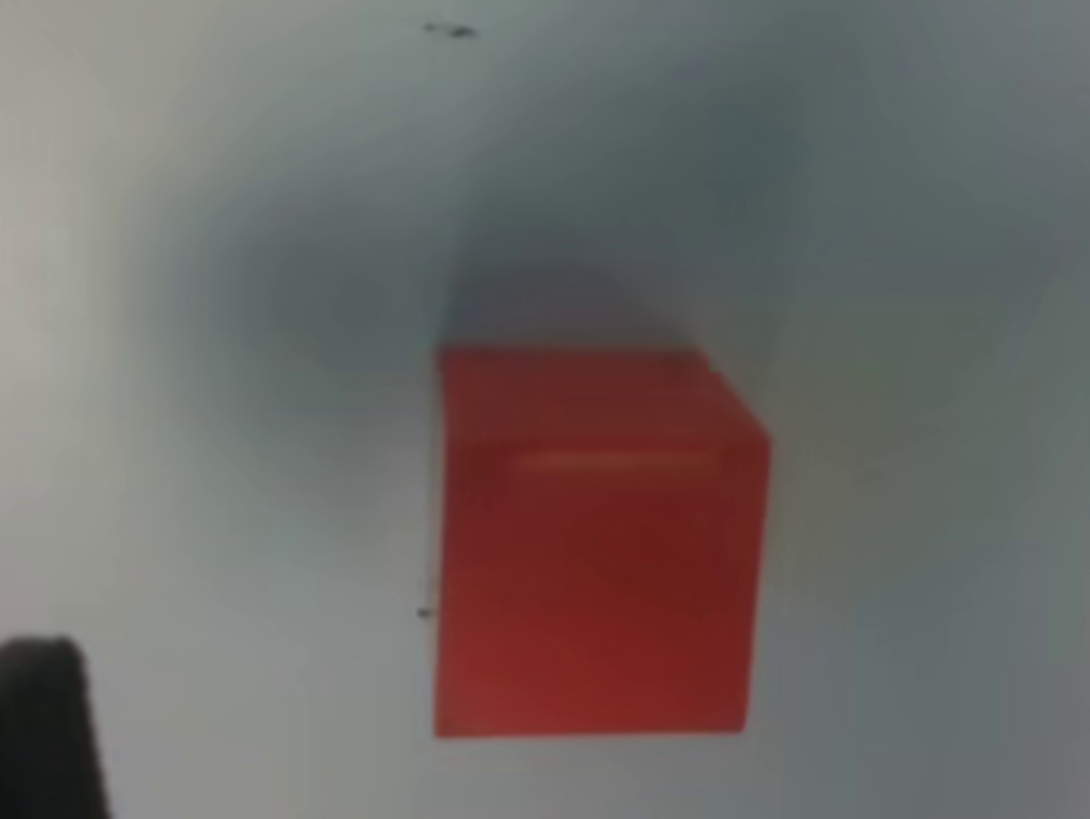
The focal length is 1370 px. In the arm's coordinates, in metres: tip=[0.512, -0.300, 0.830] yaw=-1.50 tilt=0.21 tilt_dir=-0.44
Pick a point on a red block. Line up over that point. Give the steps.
Red block: at (605, 471)
Spot straight below the gripper: (550, 505)
Offset right in the image ≈ 0.007 m
Offset up in the image ≈ 0.004 m
Image right, in the arm's axes = (cos(yaw), sin(yaw)) = (cos(-1.50), sin(-1.50)) = (0.071, -0.997)
Image up, in the arm's axes = (-sin(yaw), cos(yaw)) = (0.997, 0.071)
Move = offset right · image right + offset up · image up = 0.007 · (0.071, -0.997) + 0.004 · (0.997, 0.071) = (0.004, -0.007) m
Target = tip + move = (0.512, -0.300) + (0.004, -0.007) = (0.516, -0.307) m
Distance to move = √(0.004² + (-0.007)²) = 0.008 m
Lined up before the move (within 0.02 m)? 0.008 < 0.02, so yes
